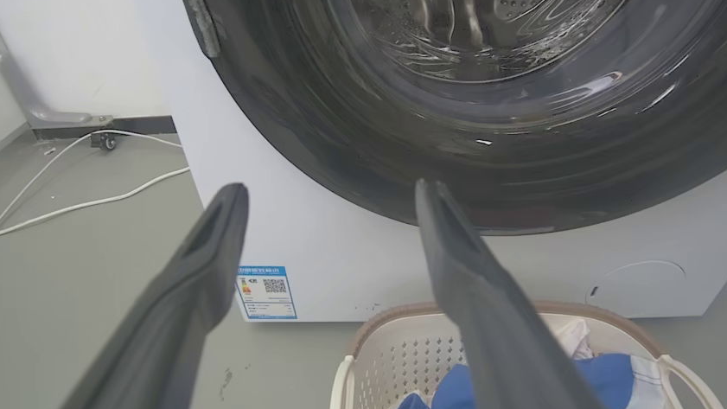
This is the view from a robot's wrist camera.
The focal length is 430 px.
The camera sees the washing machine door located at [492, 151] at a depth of 37cm.
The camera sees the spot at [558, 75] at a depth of 39cm.
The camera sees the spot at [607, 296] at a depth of 54cm.
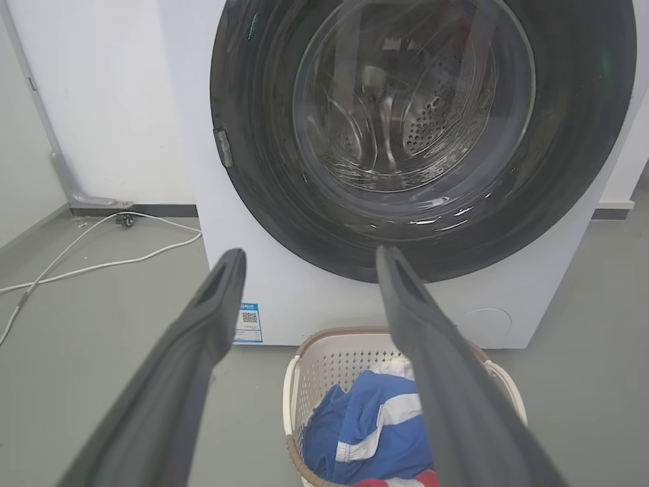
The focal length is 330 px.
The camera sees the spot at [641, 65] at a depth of 38cm.
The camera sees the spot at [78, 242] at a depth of 105cm.
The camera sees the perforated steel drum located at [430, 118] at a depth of 47cm.
